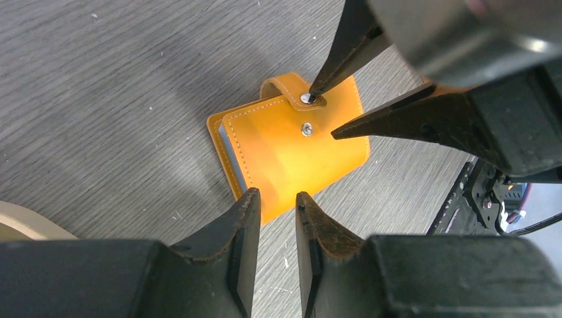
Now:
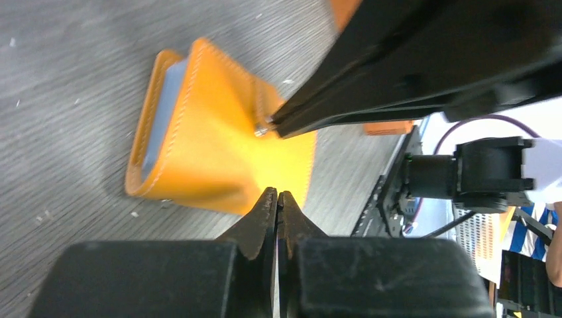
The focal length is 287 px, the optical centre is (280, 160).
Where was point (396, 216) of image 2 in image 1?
[490, 204]
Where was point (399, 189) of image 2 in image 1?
[492, 176]
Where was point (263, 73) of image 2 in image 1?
hidden
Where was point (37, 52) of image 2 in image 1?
[163, 111]
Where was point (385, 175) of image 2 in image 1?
[473, 161]
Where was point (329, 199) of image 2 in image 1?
[402, 191]
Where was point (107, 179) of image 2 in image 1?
[211, 188]
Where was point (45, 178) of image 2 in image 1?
[175, 191]
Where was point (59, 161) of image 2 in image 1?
[181, 179]
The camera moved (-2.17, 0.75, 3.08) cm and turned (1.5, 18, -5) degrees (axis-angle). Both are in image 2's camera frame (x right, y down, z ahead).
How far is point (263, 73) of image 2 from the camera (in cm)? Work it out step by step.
Same point in image 1: hidden, so can't triangulate
Depth by eye: about 19.9 cm
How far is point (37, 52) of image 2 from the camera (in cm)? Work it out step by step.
Same point in image 1: (163, 111)
Lens distortion: small
With the camera's turn undone = (163, 111) rotated by (-1.5, -18, 5) degrees = (45, 93)
Shift in y = 93 - 52 = 41 px
Pixels from centre = 93 - 160 = -67 px
Depth = (focal length * move down - pixels from centre * move ahead) / shift = (287 * 0.75 - (-67) * 3.08) / 41 = (215.25 - (-206.36)) / 41 = 421.61 / 41 = 10.3 cm
